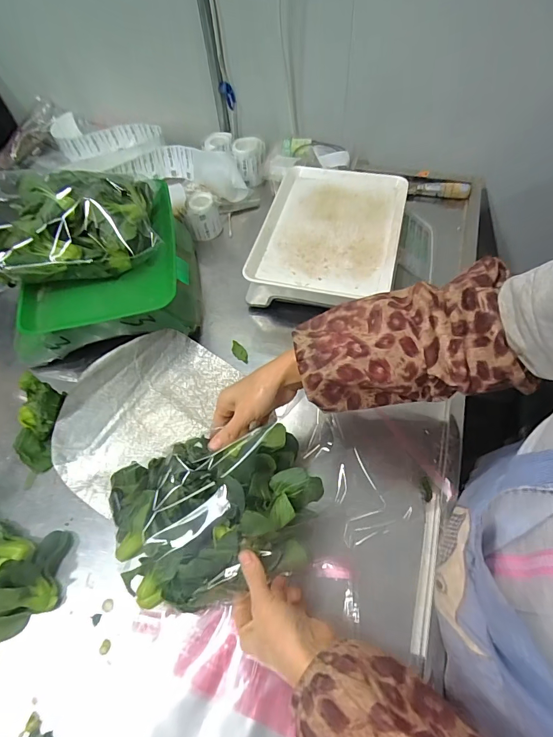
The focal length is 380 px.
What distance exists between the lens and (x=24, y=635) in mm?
419

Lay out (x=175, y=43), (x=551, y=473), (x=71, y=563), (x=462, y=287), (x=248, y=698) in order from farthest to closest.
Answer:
(x=175, y=43) > (x=71, y=563) > (x=248, y=698) > (x=462, y=287) > (x=551, y=473)

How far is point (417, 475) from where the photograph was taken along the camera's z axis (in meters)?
0.48

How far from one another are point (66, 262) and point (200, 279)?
8.29 inches

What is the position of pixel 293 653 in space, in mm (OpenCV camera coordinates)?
(13, 219, 291)

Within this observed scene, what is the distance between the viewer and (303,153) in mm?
750

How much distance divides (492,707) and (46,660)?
17.01 inches

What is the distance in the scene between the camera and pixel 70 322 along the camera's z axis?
500 mm

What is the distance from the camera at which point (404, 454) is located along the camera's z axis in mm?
492

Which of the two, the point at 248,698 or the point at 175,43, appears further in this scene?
the point at 175,43

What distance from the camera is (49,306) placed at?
1.734ft

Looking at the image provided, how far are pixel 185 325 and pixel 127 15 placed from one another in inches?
23.89

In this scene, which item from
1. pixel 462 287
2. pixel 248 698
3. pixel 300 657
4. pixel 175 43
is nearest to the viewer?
pixel 300 657

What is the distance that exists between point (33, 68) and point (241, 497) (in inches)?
41.25

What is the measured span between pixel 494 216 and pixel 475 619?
2.720ft

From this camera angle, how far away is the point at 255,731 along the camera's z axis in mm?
363

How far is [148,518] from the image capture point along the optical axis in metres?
0.37

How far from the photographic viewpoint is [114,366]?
532 mm

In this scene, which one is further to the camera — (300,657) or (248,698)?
(248,698)

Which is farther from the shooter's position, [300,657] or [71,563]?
[71,563]

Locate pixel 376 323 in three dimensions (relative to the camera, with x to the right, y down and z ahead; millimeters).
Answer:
(98, -44, 372)

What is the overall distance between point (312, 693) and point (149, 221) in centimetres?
56.6

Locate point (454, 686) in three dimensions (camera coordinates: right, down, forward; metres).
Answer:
(0.156, 0.279, 0.332)
